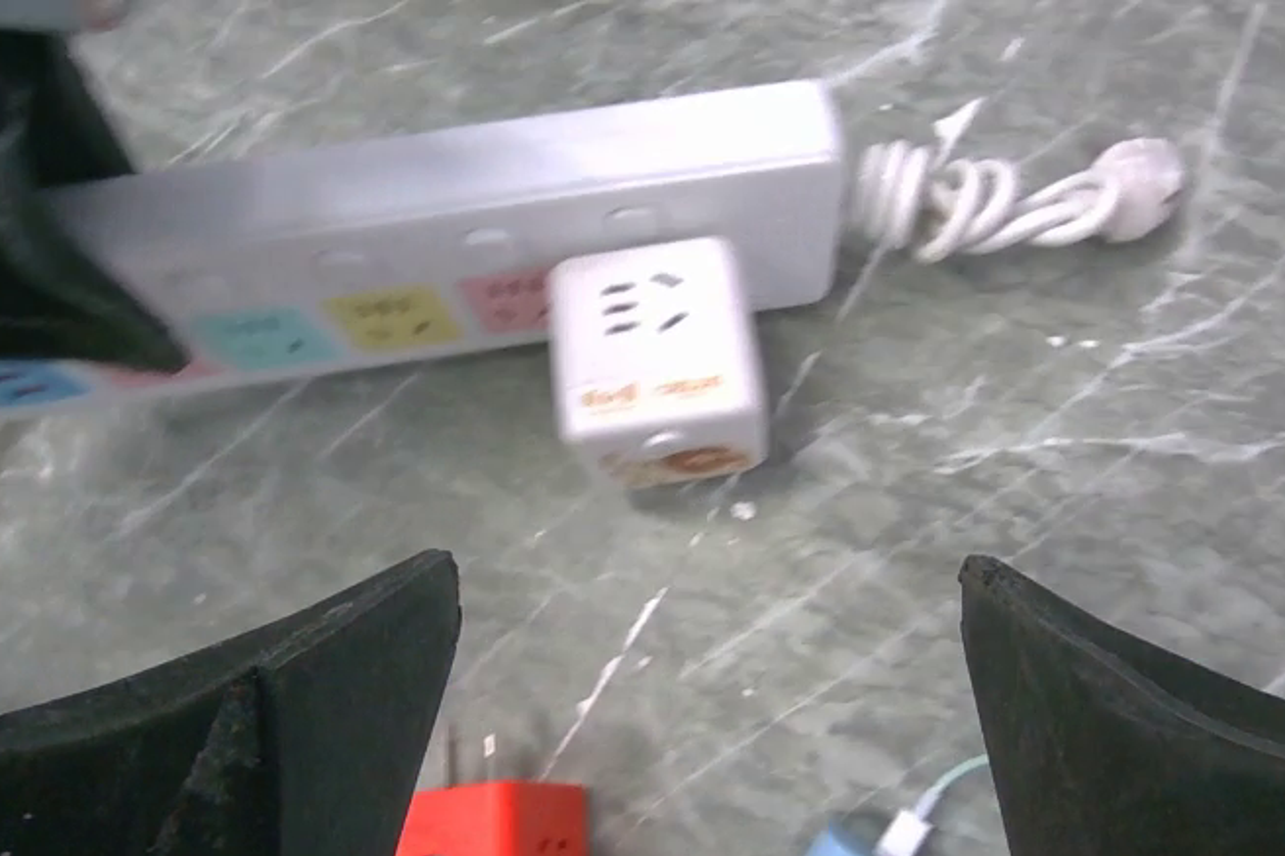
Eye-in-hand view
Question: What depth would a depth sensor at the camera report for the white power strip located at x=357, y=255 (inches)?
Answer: Approx. 9.4 inches

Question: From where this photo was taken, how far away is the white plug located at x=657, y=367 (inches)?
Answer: Approx. 9.5 inches

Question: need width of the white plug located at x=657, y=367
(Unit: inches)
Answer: Approx. 2.3 inches

